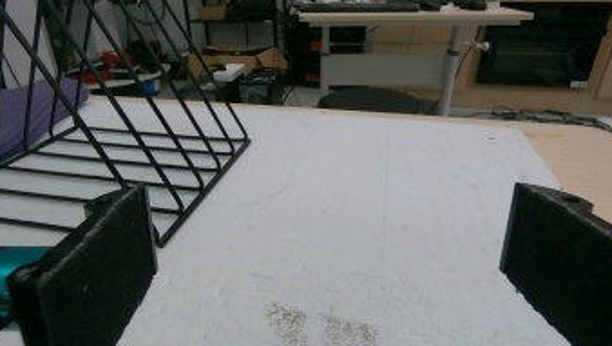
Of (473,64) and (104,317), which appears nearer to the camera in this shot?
(104,317)

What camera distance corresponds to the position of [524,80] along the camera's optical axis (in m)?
2.488

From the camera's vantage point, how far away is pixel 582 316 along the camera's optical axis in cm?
7.8

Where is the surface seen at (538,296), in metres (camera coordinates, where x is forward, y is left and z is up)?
(0.090, -0.052, -0.028)

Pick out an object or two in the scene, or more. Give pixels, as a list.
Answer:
- rack (84, 133)

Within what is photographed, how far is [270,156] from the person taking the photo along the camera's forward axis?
0.340 meters

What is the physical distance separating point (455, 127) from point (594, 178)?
0.123 m

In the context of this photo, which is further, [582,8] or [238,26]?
[238,26]

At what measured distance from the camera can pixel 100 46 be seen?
2814 millimetres

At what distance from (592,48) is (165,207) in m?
2.798

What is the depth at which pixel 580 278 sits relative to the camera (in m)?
0.078

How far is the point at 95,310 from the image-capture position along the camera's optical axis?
0.216ft

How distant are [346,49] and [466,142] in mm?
2510

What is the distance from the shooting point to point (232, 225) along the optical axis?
0.814ft

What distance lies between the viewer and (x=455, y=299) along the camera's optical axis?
192 mm

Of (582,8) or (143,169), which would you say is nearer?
(143,169)

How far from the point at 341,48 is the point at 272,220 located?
265.6 centimetres

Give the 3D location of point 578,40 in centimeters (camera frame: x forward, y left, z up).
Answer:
(233.4, -154.9, 75.2)
